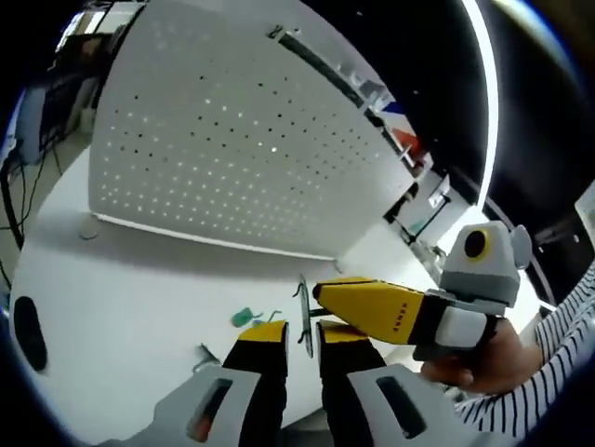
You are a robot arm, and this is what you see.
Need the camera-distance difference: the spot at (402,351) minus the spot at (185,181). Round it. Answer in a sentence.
With the spot at (185,181) set to zero depth, the spot at (402,351) sits at 22 cm.
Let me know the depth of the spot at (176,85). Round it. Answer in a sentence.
The image puts the spot at (176,85) at a depth of 16 cm.
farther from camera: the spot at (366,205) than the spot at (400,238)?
no
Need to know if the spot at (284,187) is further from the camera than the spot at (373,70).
no
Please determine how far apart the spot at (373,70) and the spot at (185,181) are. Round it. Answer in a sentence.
The estimated distance from the spot at (185,181) to the spot at (373,70) is 350 cm.
